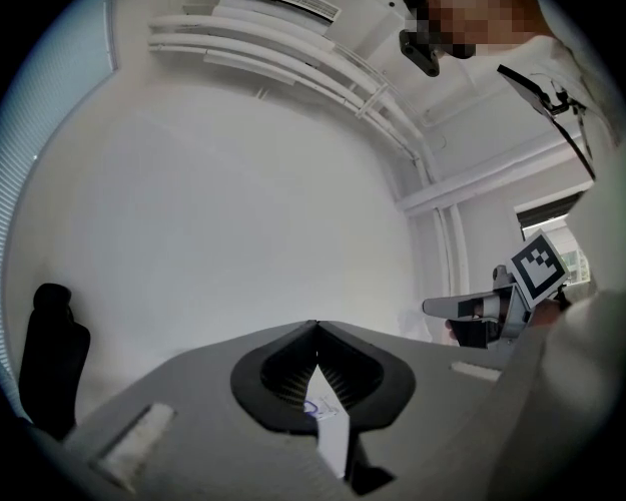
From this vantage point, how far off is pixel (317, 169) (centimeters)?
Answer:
~101 centimeters
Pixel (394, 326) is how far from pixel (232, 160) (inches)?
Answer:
~66 inches
